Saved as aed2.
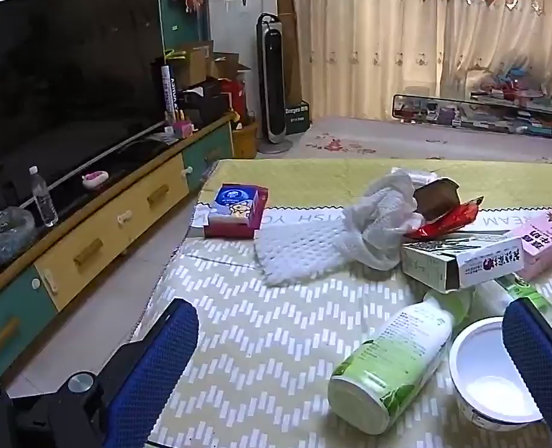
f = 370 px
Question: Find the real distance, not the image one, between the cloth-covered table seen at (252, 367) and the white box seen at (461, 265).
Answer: 19.1 centimetres

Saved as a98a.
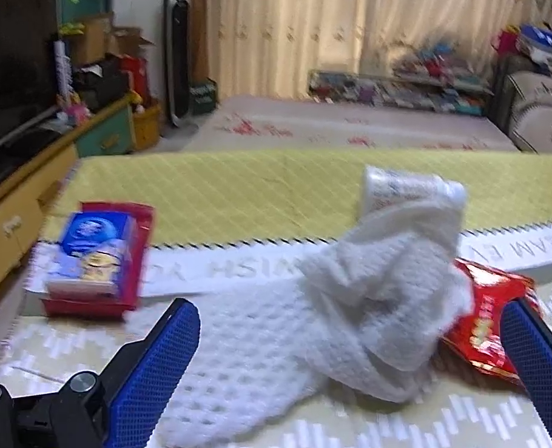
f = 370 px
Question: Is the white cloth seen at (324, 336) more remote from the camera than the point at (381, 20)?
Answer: no

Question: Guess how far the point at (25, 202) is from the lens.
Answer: 121.7 centimetres

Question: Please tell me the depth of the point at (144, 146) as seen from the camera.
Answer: 210.1 centimetres

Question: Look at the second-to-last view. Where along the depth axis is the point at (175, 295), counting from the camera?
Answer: 37.2 centimetres

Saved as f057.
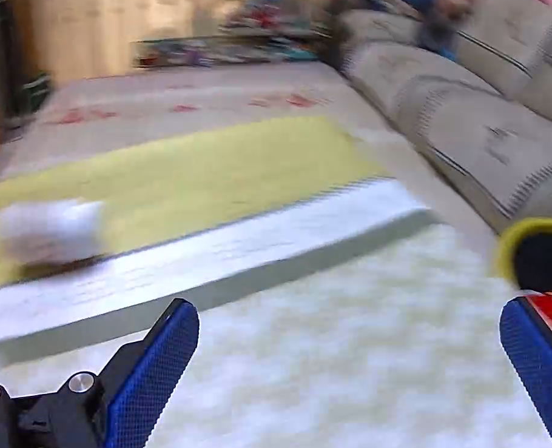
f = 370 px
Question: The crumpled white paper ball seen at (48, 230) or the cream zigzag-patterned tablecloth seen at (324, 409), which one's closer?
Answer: the cream zigzag-patterned tablecloth

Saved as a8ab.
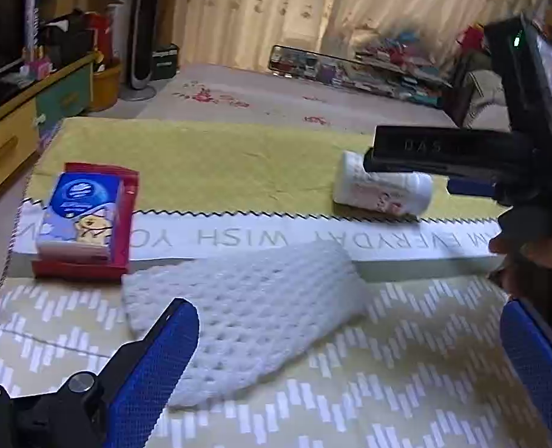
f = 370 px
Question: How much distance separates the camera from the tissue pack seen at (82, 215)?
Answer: 22.0 centimetres

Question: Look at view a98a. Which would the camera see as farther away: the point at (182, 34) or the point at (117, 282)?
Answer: the point at (182, 34)

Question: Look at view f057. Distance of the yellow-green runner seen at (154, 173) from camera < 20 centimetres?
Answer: no

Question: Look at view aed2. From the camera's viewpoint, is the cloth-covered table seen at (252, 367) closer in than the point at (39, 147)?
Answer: yes

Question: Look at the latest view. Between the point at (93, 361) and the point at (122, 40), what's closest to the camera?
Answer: the point at (93, 361)

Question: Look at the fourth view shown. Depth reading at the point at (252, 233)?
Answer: 27.8 centimetres

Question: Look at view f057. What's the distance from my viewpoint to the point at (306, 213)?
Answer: 31.4 centimetres

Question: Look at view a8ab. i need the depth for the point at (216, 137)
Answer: 34.2 centimetres

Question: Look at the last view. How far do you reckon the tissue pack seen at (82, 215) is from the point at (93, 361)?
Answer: 9.3 centimetres

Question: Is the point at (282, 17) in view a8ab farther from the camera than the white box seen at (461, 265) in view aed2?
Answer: yes

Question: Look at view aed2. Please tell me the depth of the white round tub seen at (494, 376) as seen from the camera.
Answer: 24.9 centimetres

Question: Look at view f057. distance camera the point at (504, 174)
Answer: 97.5 centimetres

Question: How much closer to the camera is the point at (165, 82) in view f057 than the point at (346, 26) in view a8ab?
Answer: 50.1 centimetres

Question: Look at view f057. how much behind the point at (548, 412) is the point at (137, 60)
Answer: 213.6 centimetres

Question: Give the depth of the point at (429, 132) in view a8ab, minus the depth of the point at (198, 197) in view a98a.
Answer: -14.7 centimetres

